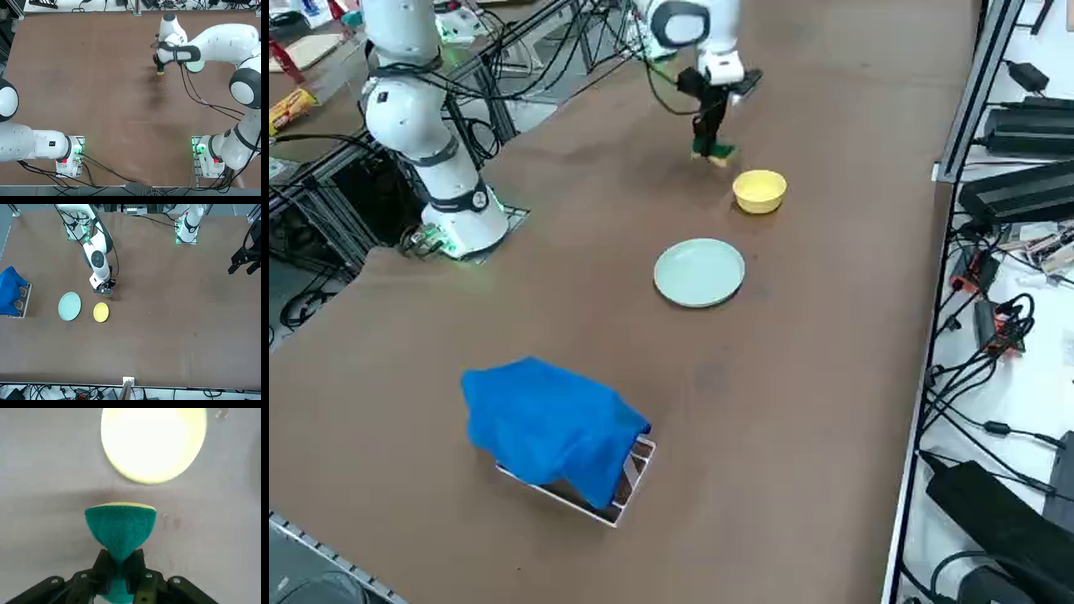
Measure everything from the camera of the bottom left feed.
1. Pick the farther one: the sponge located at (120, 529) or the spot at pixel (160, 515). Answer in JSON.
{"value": "spot at pixel (160, 515)"}
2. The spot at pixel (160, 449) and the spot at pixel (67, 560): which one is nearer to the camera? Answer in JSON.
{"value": "spot at pixel (160, 449)"}
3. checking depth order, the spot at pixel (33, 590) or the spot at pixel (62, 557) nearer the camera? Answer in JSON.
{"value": "spot at pixel (33, 590)"}
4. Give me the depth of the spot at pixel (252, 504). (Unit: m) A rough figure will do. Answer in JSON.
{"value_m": 0.26}
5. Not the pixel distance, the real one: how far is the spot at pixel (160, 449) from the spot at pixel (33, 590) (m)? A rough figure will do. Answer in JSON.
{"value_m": 0.20}
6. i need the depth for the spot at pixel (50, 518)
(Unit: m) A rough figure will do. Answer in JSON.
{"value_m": 0.25}
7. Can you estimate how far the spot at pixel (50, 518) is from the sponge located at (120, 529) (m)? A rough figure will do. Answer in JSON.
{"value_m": 0.17}
